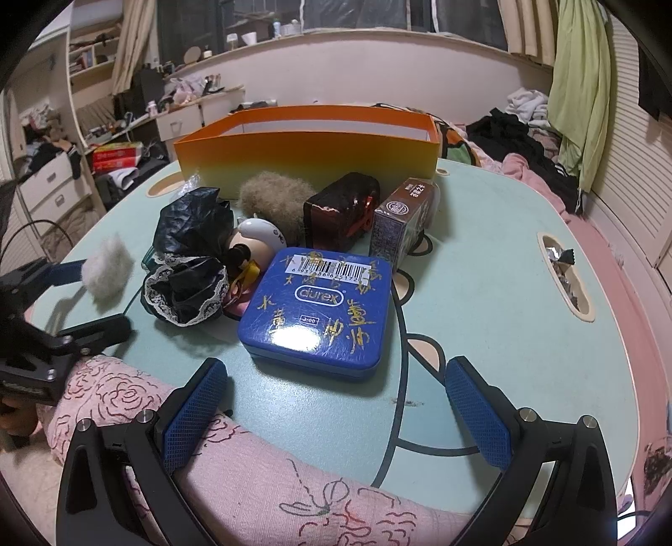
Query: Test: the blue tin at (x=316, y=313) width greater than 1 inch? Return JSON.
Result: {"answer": true}
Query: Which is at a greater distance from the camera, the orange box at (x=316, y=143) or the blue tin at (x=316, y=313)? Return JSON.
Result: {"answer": "orange box"}
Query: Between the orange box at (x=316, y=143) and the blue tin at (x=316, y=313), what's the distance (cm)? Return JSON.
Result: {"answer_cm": 12.0}
